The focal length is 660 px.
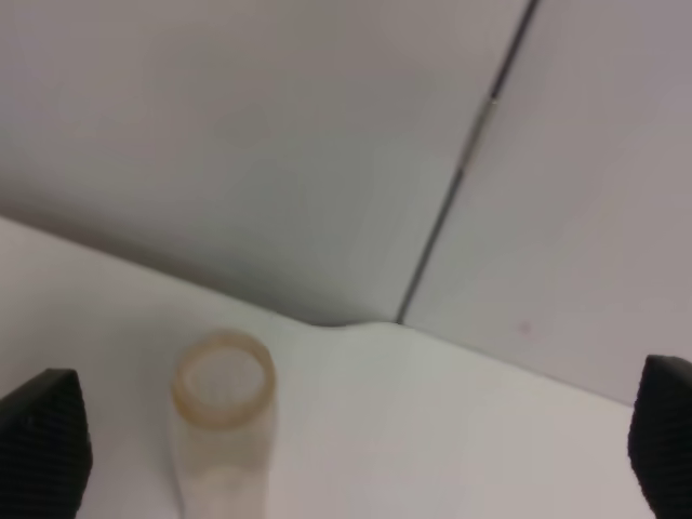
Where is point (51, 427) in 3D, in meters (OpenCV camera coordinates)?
(-0.046, 0.026, 0.102)

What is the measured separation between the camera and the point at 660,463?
0.115m

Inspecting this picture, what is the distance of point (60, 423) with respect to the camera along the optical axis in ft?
0.344

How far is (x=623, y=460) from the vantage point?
1.362 feet

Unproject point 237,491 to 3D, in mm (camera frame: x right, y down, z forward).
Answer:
(-59, 122, 351)

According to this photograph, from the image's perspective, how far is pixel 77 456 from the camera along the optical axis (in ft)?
0.369

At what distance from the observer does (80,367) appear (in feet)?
1.263

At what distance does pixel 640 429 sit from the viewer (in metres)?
0.122

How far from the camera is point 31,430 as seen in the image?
9.6cm

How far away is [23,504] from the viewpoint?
0.094m

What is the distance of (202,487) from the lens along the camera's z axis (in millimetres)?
347
